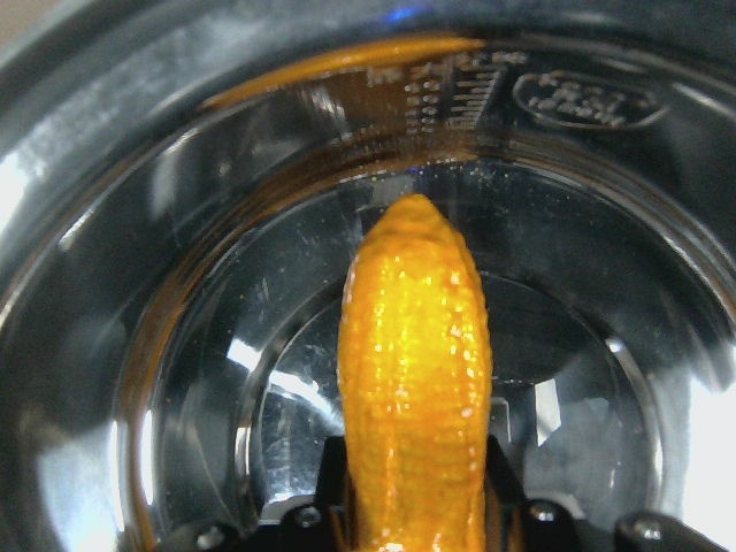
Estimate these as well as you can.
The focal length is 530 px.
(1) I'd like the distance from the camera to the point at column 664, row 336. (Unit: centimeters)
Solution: Around 15.6 cm.
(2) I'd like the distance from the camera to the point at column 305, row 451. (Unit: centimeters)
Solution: Around 17.2 cm.
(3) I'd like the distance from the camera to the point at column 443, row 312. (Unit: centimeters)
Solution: Around 12.4 cm.
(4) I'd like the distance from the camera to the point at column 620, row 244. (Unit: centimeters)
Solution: Around 15.1 cm.
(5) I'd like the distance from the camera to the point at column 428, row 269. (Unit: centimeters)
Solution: Around 12.5 cm.
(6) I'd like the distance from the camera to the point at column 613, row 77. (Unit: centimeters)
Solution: Around 9.5 cm.
